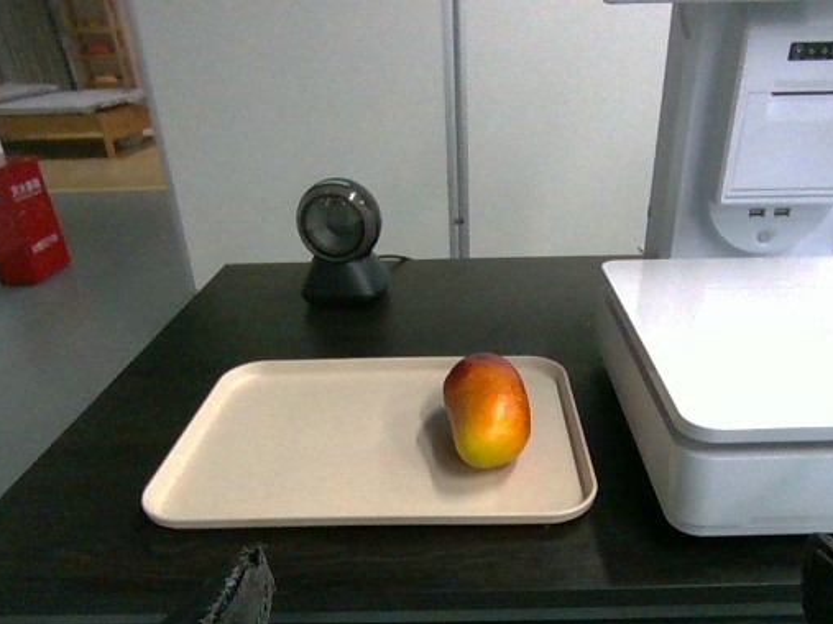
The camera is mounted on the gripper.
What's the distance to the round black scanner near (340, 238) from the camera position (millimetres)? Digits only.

727

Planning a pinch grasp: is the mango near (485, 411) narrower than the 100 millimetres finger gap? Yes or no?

yes

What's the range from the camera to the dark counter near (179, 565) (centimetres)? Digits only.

40.1

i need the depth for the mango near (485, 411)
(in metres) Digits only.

0.448

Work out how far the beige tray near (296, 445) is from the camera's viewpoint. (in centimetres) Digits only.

50.3

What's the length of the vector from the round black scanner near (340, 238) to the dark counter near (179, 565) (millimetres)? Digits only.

433

